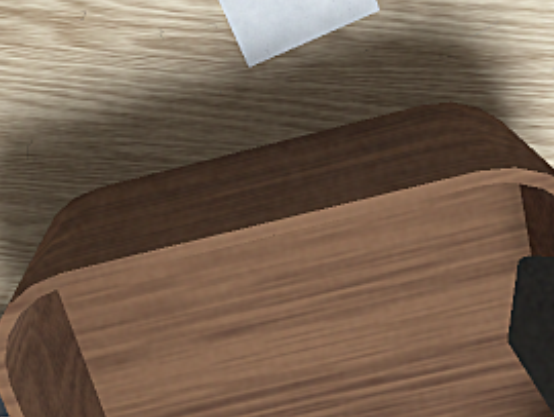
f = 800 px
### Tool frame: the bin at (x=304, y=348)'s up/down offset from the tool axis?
135 millimetres down

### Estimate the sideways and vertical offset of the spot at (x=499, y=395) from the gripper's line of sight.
130 millimetres to the right and 159 millimetres down

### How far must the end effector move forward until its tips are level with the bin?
About 197 millimetres

